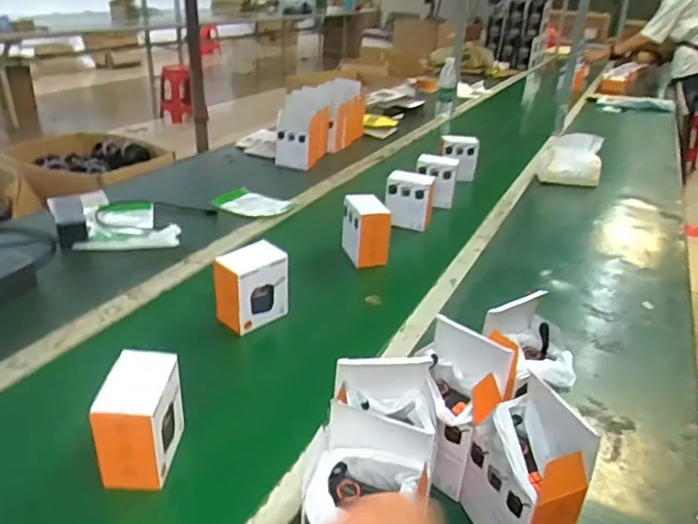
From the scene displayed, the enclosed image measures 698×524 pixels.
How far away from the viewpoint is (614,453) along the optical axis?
0.688 metres

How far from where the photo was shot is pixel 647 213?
4.661 feet

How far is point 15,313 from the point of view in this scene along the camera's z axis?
0.879 meters

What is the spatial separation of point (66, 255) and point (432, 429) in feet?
2.654

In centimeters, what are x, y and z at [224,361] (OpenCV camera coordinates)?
(-19.0, 15.2, 85.9)

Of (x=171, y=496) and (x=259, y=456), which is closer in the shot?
(x=171, y=496)

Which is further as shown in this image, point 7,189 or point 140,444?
point 7,189

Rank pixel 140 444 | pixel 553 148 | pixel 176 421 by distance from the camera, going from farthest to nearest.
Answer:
pixel 553 148 > pixel 176 421 > pixel 140 444

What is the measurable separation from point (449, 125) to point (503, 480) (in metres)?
1.922

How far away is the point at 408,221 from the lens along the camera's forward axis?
4.104 ft

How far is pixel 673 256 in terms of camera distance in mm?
1154

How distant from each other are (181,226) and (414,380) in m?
0.731

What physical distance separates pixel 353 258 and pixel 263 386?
0.333 m

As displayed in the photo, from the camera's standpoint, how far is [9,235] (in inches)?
42.09

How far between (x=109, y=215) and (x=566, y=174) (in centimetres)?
118.5

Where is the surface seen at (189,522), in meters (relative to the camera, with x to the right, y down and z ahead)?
(-0.207, 0.337, 0.733)

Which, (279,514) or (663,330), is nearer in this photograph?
(279,514)

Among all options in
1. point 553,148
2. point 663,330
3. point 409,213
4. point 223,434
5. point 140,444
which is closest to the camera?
point 140,444

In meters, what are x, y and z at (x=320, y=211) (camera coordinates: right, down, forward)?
(-0.063, -0.110, 1.230)

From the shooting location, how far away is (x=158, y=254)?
1.089m

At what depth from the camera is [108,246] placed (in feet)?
3.531

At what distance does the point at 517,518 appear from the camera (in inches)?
20.34

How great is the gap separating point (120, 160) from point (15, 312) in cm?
165.5
